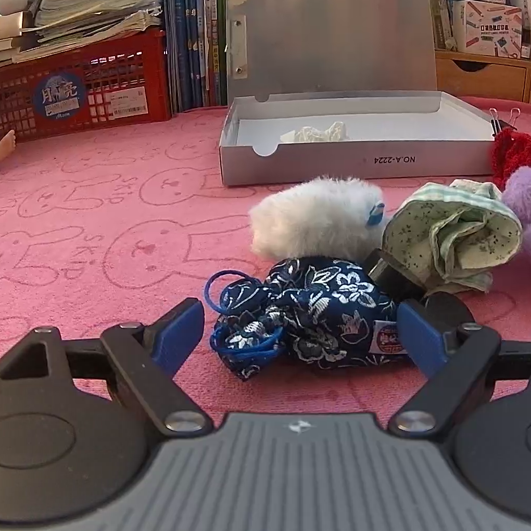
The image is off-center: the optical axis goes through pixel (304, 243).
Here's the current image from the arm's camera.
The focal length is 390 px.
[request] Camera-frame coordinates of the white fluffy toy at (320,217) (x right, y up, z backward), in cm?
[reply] (0.9, -0.1, -17.7)
